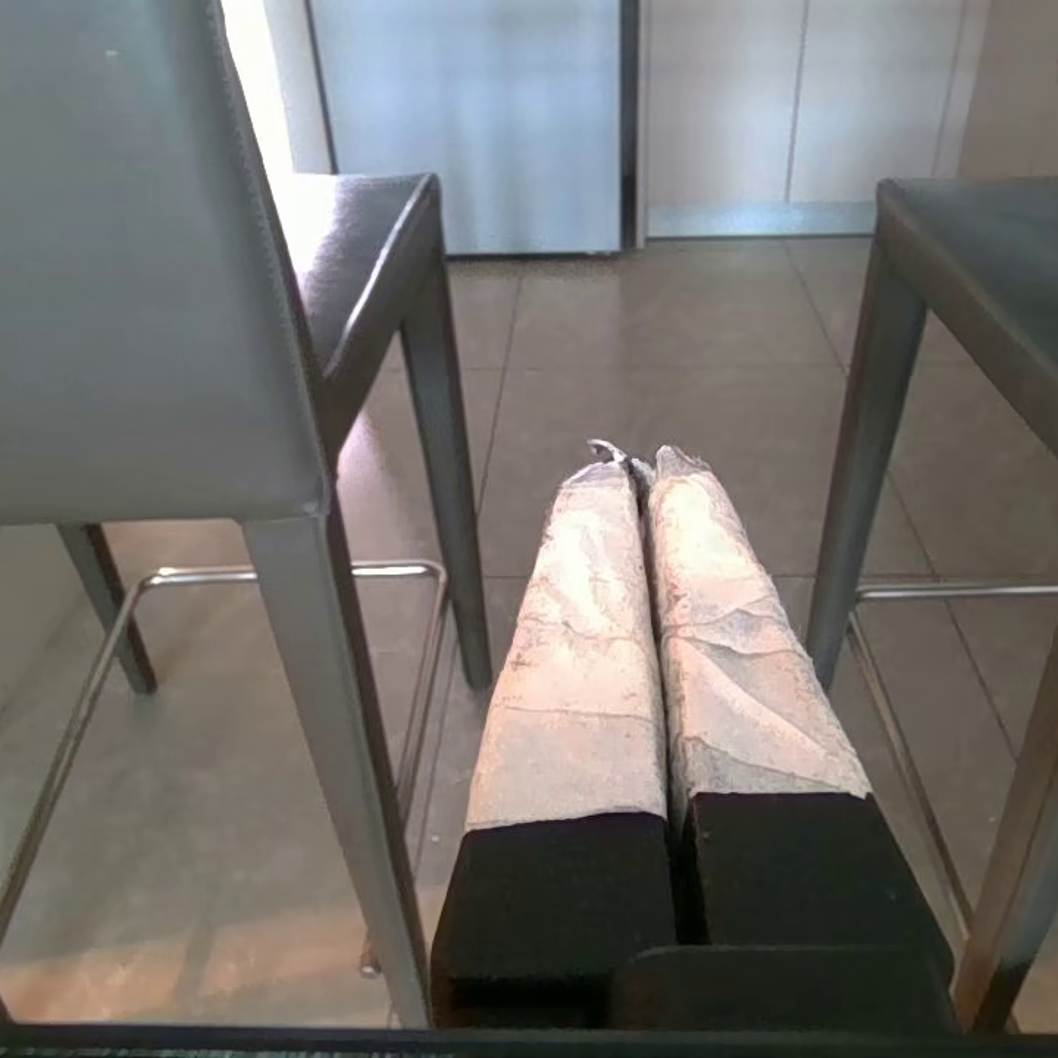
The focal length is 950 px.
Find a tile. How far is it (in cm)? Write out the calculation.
Pixel: (684, 303)
Edges: (518, 307), (810, 302)
Size in pixels = sqrt((810 - 518)^2 + (307 - 302)^2) = 292 px
Real size: about 60.7 cm
Distance = focal length * real size / size in pixels = 950 * 60.7 / 292 = 197.5 cm
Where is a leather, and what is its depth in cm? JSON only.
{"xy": [1036, 259], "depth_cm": 59.2}
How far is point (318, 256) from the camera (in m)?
0.607
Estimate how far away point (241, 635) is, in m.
1.190
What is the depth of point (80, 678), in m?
1.136
